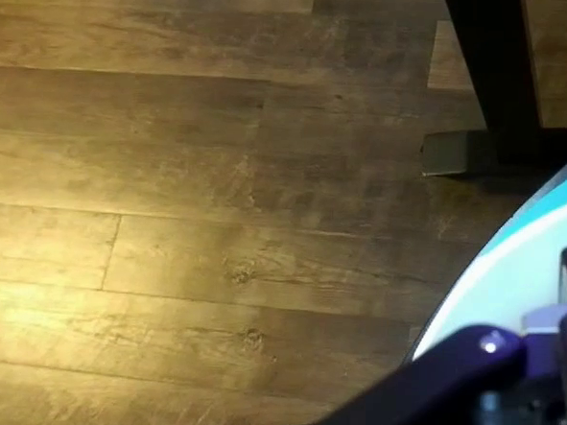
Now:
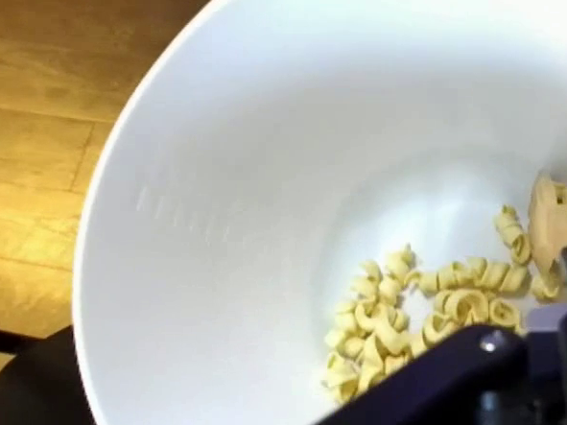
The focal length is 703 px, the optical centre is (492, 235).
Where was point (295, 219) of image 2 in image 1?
out of view
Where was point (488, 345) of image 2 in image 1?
on the gripper
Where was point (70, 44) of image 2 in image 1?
[87, 133]
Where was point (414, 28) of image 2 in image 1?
out of view
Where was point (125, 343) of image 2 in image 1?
out of view
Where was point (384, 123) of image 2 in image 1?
out of view
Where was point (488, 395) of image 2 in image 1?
on the gripper
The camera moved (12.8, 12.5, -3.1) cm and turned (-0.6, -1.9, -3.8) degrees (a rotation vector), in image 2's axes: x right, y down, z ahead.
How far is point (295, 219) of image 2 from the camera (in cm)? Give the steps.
Match in image 1: out of view, so can't triangulate
Depth: about 40.8 cm
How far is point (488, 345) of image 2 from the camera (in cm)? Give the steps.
Match in image 1: it moves with the camera, so can't triangulate
Depth: about 12.2 cm
